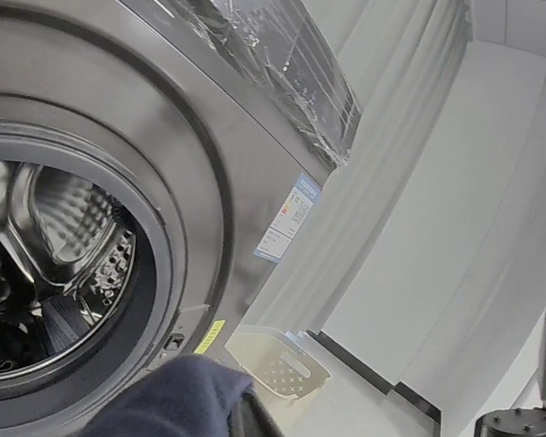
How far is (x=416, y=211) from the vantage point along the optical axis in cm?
236.2

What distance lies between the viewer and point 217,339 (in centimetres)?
41.1

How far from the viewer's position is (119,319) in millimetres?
343

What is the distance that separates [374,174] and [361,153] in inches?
11.61

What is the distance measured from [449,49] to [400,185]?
3.371ft

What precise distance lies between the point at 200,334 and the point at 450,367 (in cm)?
232.5

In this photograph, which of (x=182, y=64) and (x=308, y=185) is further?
(x=308, y=185)

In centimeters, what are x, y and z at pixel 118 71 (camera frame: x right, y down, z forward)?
(-9.9, -9.9, 19.1)

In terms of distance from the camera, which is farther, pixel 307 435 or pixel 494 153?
pixel 494 153

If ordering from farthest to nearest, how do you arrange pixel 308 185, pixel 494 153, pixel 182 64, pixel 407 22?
pixel 494 153
pixel 407 22
pixel 308 185
pixel 182 64

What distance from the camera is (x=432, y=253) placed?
2262 millimetres

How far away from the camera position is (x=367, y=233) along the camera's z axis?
7.445ft

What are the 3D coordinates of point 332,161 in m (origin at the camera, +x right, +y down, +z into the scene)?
(0.074, -0.070, 0.412)

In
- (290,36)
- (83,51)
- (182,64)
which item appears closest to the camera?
(83,51)

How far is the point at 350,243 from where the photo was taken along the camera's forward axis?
84.04 inches

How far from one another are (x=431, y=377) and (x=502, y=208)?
125.5 centimetres

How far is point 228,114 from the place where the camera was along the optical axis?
267 millimetres

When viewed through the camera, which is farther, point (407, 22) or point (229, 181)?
point (407, 22)

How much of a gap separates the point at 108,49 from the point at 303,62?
7.33 inches

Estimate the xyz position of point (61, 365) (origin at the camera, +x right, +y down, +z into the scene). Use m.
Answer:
(-0.246, 0.181, 0.324)

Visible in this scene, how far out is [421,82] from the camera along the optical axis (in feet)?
6.249

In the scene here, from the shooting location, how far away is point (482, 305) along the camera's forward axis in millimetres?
2078

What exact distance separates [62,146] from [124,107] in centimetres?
5.2
